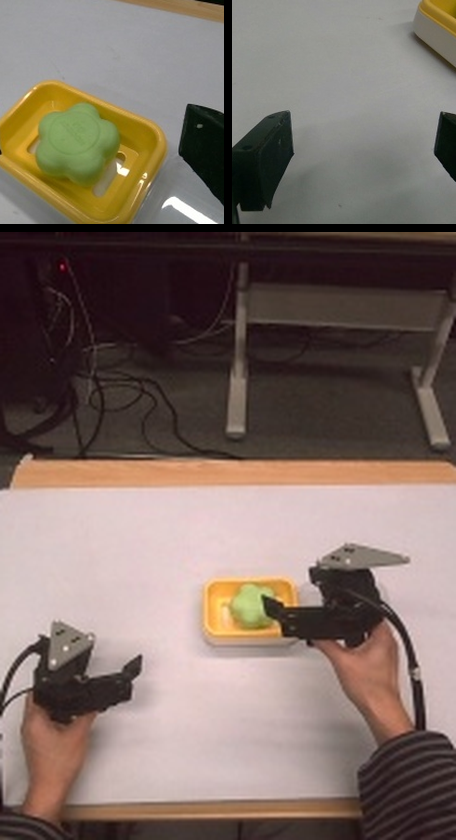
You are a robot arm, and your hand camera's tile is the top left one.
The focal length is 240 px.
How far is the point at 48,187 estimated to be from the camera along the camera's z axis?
157 mm

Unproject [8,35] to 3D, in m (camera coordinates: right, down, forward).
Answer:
(-0.156, -0.116, 0.331)

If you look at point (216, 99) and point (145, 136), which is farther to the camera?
point (216, 99)

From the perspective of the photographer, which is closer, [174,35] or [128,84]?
[128,84]

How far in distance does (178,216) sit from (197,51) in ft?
0.636

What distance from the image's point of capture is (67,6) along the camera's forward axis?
374 mm

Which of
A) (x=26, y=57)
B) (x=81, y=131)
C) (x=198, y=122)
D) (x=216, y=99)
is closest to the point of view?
(x=198, y=122)

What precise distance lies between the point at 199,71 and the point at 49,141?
0.189 metres

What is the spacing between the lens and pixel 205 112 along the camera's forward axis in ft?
0.306

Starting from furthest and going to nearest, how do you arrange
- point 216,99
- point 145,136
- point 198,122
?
point 216,99
point 145,136
point 198,122

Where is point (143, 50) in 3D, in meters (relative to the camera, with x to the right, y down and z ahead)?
(0.037, -0.077, 0.302)

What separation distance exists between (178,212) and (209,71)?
16.0 cm

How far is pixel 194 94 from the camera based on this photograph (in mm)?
257

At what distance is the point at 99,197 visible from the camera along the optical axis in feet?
0.599

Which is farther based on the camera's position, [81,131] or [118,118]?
[118,118]

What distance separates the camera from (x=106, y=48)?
0.306 metres

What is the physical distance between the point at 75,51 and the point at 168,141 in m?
0.164

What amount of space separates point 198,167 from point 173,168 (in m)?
0.115

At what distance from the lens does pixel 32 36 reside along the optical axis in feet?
1.075

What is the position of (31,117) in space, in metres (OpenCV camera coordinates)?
(-0.077, 0.005, 0.218)

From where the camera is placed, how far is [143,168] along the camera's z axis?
6.86 inches

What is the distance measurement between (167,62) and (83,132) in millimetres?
158

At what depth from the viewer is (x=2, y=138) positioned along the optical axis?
192 millimetres
